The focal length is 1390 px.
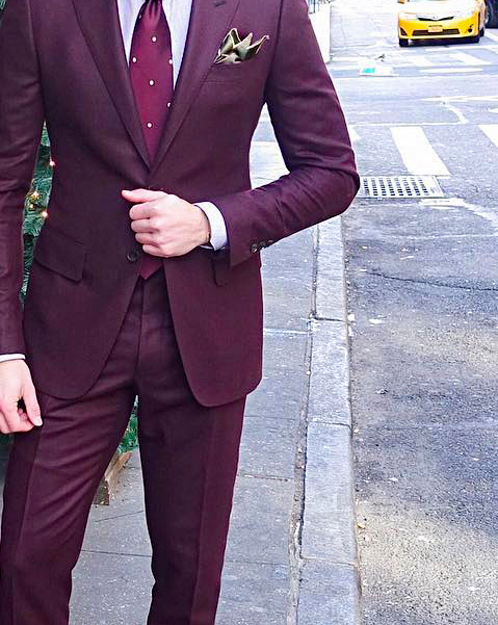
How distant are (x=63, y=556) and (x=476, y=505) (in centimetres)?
298

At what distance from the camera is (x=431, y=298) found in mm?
8976

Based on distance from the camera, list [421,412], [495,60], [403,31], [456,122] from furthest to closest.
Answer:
[403,31]
[495,60]
[456,122]
[421,412]

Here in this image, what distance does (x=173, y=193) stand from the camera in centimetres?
260

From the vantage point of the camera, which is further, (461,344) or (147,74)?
(461,344)

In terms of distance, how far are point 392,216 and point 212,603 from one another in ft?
30.5

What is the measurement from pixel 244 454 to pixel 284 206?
3.07 metres

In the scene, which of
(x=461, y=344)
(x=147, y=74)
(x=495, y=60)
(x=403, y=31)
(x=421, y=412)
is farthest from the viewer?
(x=403, y=31)

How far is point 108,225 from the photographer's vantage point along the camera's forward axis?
2.63m

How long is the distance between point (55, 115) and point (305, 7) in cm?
52

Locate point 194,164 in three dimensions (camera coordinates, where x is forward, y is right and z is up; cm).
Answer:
(262, -10, 28)

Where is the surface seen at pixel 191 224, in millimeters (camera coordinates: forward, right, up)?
(2560, -105, 163)

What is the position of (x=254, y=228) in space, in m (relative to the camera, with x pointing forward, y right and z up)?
(2.65, 0.01, 0.16)

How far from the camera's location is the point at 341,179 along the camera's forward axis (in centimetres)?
278

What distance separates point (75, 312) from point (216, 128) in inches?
17.5

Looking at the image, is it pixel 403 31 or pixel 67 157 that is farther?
pixel 403 31

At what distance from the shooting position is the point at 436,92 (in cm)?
2227

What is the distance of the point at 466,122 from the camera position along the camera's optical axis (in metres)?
18.1

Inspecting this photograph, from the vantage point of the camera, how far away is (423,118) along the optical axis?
18724 millimetres

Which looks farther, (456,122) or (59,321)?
(456,122)

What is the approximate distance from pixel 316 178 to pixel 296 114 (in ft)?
0.43

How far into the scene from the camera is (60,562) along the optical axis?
2.75 meters

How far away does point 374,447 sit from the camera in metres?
6.15
